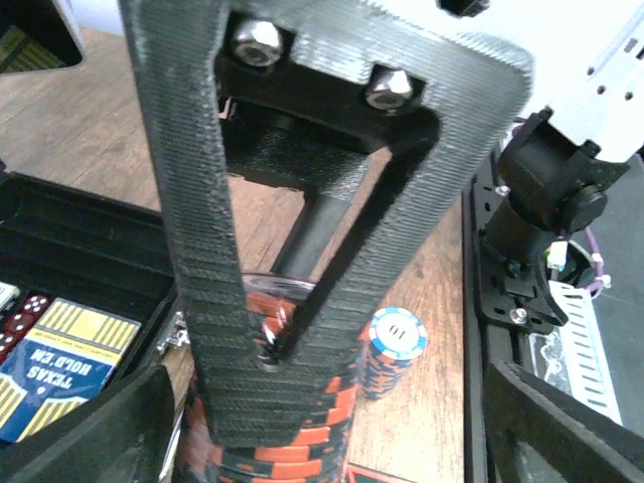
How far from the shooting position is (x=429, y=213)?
6.9cm

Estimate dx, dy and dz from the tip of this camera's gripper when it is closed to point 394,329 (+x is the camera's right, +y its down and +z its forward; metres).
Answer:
(0.046, 0.022, 0.170)

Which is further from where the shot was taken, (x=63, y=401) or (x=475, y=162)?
(x=63, y=401)

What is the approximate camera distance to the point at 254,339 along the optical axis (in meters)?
0.07

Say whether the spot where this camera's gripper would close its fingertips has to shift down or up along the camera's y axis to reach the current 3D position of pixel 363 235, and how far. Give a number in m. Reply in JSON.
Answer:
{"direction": "up", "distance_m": 0.036}

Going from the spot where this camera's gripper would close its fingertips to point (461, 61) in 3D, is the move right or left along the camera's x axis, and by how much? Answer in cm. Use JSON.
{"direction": "right", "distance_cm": 2.0}

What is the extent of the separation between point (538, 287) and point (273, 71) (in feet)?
1.30

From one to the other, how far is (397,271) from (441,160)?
0.82 inches

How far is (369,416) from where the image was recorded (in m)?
0.29

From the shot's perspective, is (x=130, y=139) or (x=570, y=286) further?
(x=130, y=139)

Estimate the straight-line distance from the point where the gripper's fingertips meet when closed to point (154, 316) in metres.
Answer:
0.22

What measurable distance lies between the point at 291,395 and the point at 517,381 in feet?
0.15

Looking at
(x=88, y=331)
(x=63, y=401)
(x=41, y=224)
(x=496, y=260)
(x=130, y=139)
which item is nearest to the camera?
(x=63, y=401)

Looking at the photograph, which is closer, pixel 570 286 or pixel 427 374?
pixel 427 374

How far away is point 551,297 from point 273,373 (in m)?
0.38

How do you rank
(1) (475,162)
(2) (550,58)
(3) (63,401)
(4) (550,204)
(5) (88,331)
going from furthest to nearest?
(2) (550,58) → (4) (550,204) → (5) (88,331) → (3) (63,401) → (1) (475,162)

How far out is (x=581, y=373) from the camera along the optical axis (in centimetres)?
34.2

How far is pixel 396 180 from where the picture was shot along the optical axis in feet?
0.23

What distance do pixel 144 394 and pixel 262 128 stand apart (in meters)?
0.07

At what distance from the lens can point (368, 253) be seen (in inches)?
2.73

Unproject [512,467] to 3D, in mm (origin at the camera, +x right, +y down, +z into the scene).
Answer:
(38, 45, 79)

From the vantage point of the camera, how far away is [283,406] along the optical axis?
0.07 meters

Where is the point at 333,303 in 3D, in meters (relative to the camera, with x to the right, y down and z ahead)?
(0.001, 0.010, 0.070)

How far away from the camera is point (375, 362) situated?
0.27 m

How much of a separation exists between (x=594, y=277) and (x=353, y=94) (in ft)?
1.49

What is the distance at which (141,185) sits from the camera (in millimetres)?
408

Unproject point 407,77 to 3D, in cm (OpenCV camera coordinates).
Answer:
(1.2, -2.6, 6.0)
